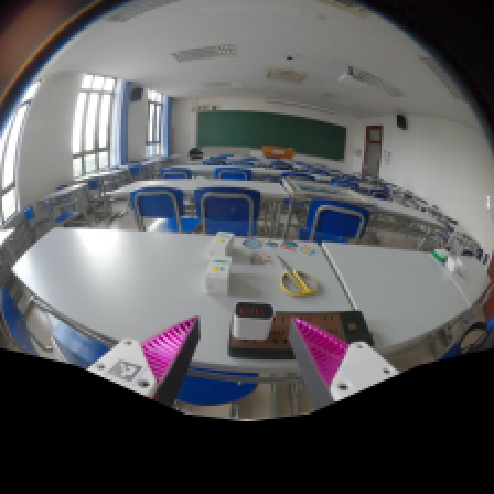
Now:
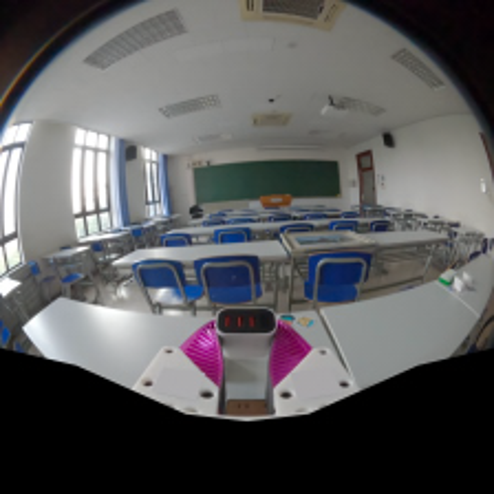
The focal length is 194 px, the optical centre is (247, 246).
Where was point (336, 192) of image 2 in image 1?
[339, 157]
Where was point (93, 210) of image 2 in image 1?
[92, 150]
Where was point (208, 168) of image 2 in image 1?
[213, 113]
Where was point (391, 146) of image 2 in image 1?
[403, 128]
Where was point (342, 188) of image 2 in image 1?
[346, 154]
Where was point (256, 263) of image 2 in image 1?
[258, 199]
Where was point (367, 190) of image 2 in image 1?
[371, 162]
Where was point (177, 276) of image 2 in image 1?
[176, 205]
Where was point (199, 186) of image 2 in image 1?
[201, 129]
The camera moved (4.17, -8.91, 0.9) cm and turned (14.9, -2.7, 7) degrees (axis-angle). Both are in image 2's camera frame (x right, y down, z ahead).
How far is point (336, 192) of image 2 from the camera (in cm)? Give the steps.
In image 1: (339, 157)
Lens distortion: too large to triangulate
Depth by eye: about 691.7 cm
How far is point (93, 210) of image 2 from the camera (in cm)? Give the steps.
In image 1: (92, 150)
Lens distortion: too large to triangulate
Depth by eye: about 313.6 cm
